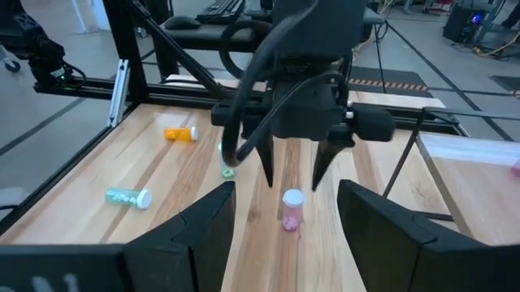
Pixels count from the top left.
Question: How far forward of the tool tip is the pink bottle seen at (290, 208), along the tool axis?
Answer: Approx. 0.195 meters.

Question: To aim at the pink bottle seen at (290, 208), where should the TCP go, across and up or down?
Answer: 0.024 meters to the right, 0.139 meters down.

